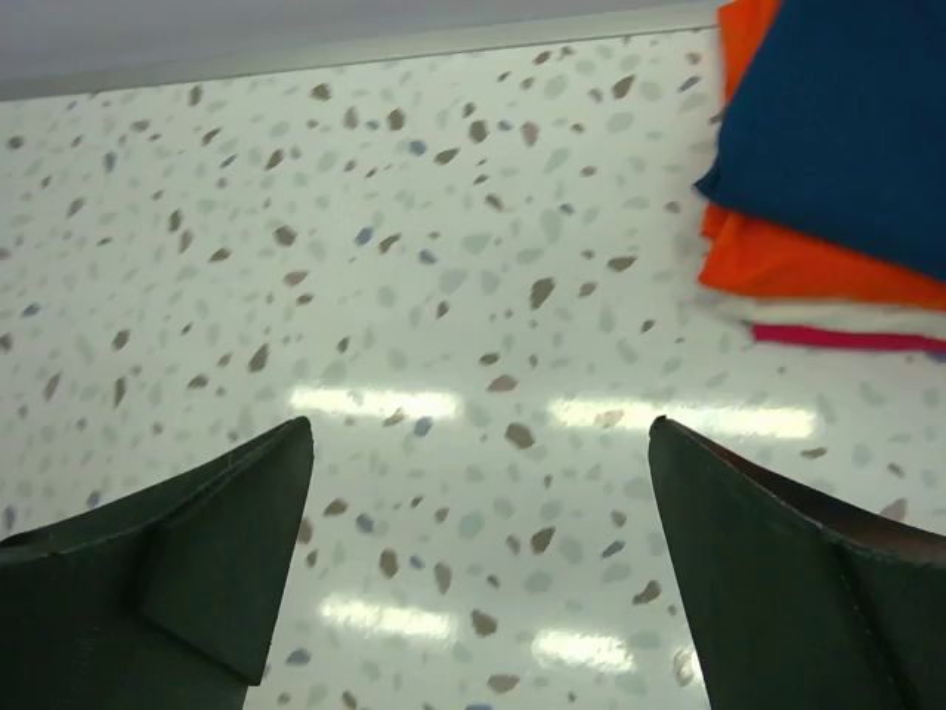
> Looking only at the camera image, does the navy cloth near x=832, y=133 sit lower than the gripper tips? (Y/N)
N.
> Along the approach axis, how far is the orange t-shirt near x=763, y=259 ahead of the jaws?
167 millimetres in the pointing direction.
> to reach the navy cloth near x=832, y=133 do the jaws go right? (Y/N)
Y
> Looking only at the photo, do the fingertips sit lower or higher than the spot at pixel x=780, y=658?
In the photo, the fingertips appear higher than the spot at pixel x=780, y=658.
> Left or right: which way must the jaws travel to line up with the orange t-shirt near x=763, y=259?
The orange t-shirt near x=763, y=259? right.
